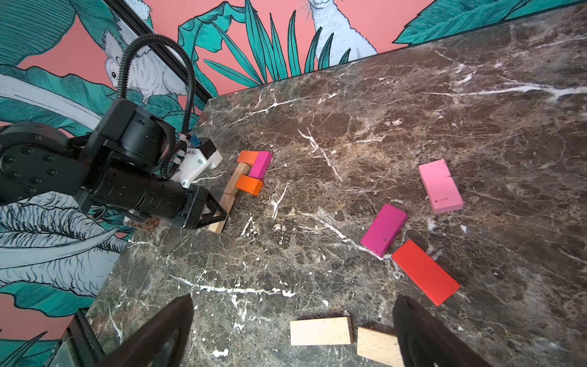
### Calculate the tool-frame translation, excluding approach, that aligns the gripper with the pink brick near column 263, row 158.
Left 6.0 cm and down 5.4 cm.

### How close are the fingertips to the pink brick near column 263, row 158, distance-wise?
36.4 cm.

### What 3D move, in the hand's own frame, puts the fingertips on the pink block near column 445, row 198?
Right 18.1 cm, down 3.0 cm and forward 15.1 cm.

